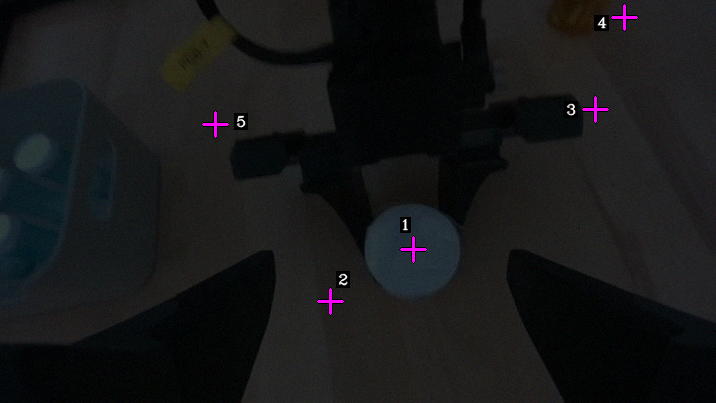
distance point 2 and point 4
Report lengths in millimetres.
About 307 millimetres.
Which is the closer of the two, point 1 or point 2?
Point 1.
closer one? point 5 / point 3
Point 3.
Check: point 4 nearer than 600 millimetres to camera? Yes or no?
Yes.
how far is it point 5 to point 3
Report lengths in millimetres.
About 291 millimetres.
